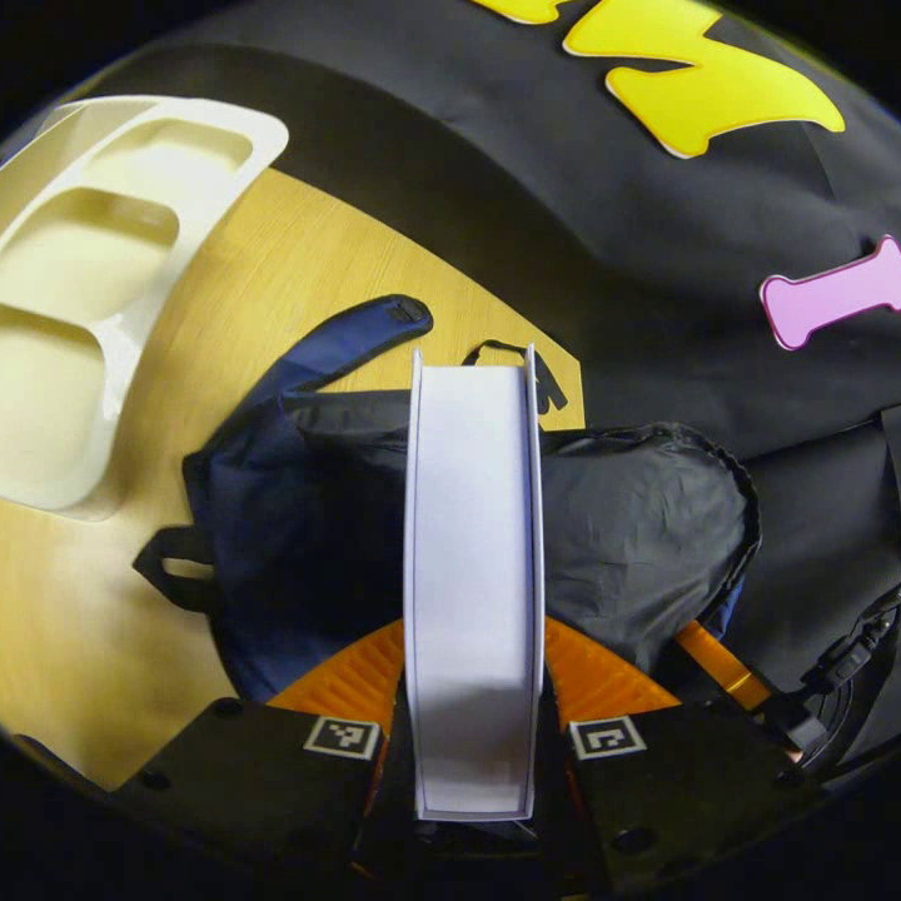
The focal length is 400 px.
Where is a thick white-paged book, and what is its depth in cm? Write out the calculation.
Position in the image: (476, 558)
Edges: (404, 583), (543, 583)
Apparent size = 543 − 404 = 139 px
Real size ≈ 3.9 cm
Distance from the camera = focal length × real size ÷ apparent size = 400 × 3.9 ÷ 139 = 11.2 cm
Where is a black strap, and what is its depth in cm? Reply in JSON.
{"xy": [548, 392], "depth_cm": 55.7}
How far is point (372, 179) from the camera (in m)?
0.320
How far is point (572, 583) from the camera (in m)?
0.241
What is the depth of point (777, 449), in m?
0.554
